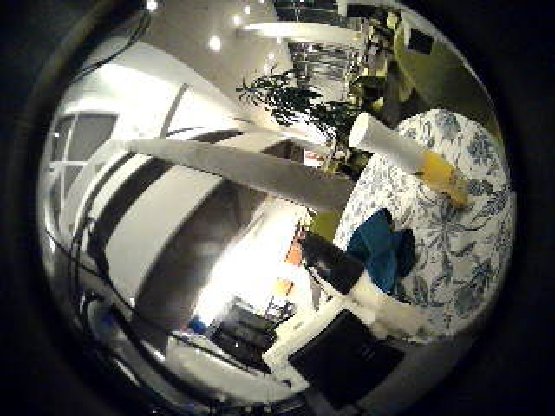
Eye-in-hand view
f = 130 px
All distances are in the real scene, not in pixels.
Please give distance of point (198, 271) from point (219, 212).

4.0 ft

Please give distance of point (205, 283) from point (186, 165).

8.5 ft

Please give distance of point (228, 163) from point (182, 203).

3.2 ft

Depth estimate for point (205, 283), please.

8.1 ft

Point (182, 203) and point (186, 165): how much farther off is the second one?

2.0 ft

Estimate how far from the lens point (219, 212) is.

7.6 ft

